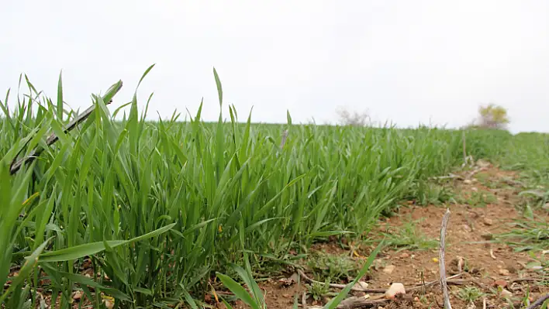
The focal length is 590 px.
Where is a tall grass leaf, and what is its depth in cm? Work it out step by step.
Location: (96, 246)
Opposite edges: (40, 259), (175, 223)
Span in pixels = √((175 − 40)² + (259 − 223)²) = 140 px
Physical span ≈ 18.2 cm
Depth = focal length × physical span / span in pixels = 590 × 18.2 / 140 = 76.7 cm
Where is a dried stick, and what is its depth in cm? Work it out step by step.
Location: (55, 137)
Opposite edges: (9, 171), (121, 87)
Span in pixels = √((121 − 9)² + (171 − 87)²) = 140 px
Physical span ≈ 21.9 cm
Depth = focal length × physical span / span in pixels = 590 × 21.9 / 140 = 92.3 cm
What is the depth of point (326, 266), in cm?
126.7
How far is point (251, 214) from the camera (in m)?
1.132
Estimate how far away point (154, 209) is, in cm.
94.0
